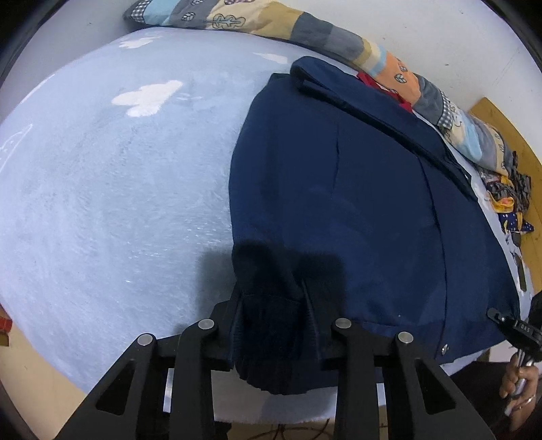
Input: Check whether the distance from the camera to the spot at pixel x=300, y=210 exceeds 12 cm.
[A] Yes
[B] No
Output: [A] Yes
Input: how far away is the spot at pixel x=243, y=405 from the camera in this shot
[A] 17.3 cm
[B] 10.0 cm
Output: [B] 10.0 cm
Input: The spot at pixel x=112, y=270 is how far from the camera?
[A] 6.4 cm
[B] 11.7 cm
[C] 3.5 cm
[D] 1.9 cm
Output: [B] 11.7 cm
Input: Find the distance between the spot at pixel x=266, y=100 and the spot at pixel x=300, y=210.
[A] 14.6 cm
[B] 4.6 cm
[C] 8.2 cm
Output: [A] 14.6 cm
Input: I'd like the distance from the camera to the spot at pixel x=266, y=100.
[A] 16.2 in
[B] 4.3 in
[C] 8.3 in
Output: [C] 8.3 in
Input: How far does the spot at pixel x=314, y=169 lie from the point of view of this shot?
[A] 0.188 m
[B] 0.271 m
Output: [A] 0.188 m
